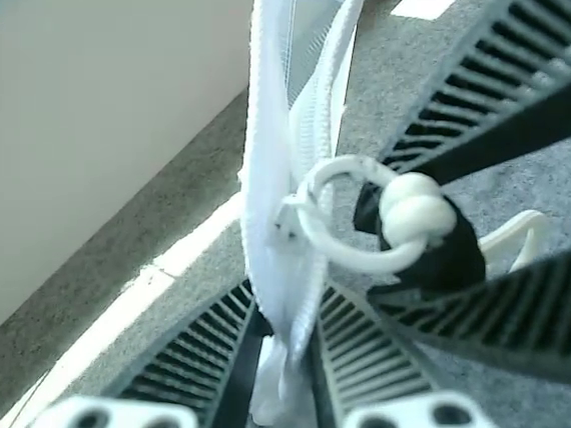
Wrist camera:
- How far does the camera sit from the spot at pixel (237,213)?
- 39.5 cm.
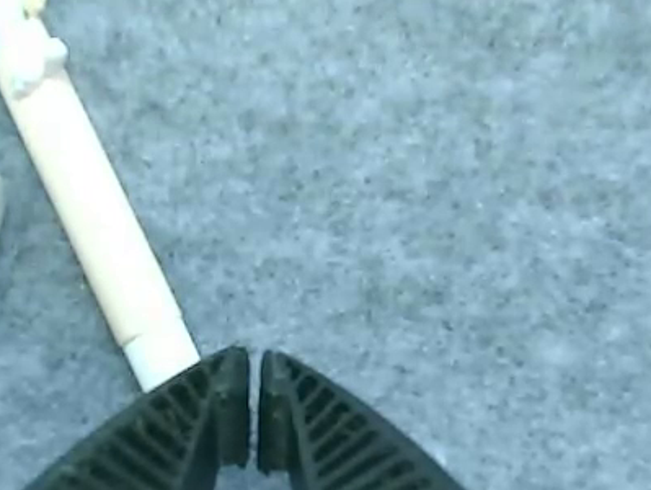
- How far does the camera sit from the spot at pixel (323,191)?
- 14.0 cm.
